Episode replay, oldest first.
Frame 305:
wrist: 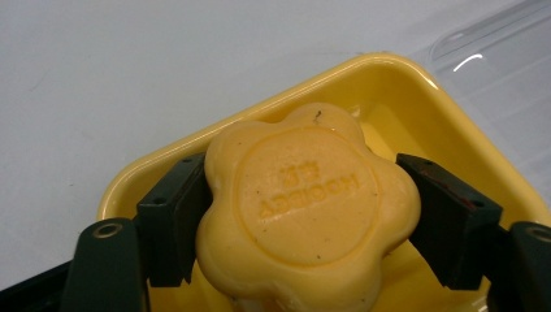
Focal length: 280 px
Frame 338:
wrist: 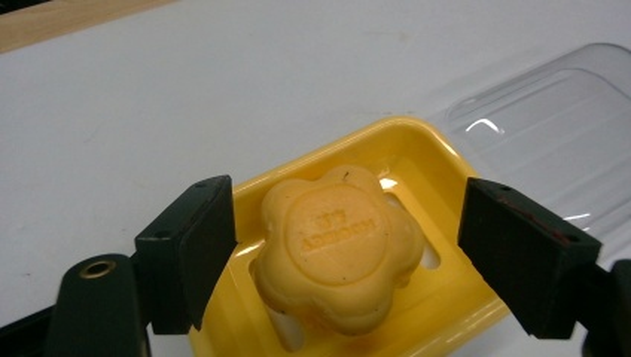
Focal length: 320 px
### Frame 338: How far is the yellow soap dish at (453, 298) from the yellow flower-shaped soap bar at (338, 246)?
That's roughly 6.2 cm.

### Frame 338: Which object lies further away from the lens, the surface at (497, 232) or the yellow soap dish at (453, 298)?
The yellow soap dish at (453, 298) is farther.

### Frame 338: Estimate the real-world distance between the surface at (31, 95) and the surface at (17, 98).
My estimate is 0.9 cm.

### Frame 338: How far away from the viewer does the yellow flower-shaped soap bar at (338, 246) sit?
It's roughly 11.2 cm from the lens.

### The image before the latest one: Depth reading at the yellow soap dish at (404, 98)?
Depth: 11.2 cm.

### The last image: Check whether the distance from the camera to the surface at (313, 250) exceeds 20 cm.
Nope.

